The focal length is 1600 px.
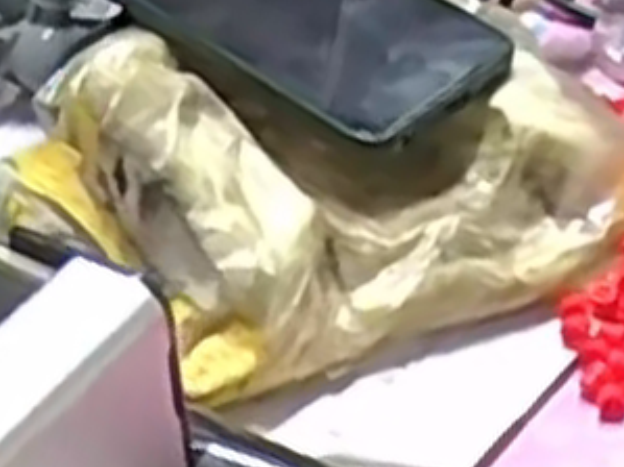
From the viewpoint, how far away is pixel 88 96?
21.65 inches

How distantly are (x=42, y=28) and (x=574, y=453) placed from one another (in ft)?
0.95

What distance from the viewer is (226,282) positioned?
488 mm

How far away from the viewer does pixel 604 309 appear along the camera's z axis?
0.52 meters

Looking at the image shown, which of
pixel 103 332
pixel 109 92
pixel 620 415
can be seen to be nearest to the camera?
pixel 103 332

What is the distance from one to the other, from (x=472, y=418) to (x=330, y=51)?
0.14 m

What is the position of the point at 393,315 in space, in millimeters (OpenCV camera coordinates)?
(25, 26, 503)

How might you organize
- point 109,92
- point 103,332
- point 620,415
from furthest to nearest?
1. point 109,92
2. point 620,415
3. point 103,332

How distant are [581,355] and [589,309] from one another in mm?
17

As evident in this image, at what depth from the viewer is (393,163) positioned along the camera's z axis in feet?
1.82

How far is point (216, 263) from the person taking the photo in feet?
1.62

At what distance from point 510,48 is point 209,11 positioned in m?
0.11

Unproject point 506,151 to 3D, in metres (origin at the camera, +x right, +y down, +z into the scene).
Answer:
(0.065, -0.028, 0.538)

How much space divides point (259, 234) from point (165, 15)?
12.1 centimetres

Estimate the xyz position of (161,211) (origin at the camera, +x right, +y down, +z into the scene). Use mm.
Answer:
(-48, -7, 508)

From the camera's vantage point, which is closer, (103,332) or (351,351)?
(103,332)

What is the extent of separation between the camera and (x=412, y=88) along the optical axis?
1.758 feet

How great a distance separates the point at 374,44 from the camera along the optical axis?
0.55 metres

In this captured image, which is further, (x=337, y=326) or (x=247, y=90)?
(x=247, y=90)

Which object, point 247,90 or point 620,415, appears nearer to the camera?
point 620,415

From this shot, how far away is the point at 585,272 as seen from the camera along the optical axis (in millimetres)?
528

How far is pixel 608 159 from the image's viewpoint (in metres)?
0.55

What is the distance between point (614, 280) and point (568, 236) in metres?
0.02
